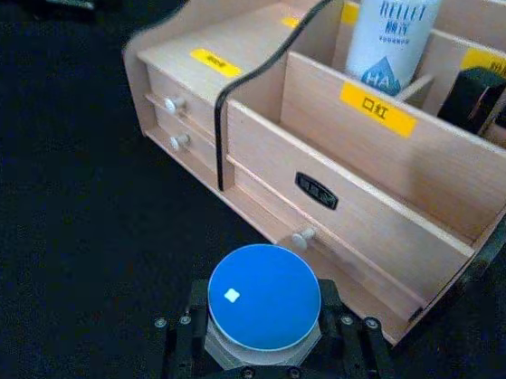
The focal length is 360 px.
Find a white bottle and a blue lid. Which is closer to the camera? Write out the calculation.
White bottle: pixel (397, 20), depth ≈ 19.6 cm
Blue lid: pixel (263, 297), depth ≈ 15.2 cm
Compare the depths: 15.2 < 19.6
Answer: blue lid
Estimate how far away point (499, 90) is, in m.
0.191
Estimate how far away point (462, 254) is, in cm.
15.3
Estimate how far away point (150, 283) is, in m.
0.238
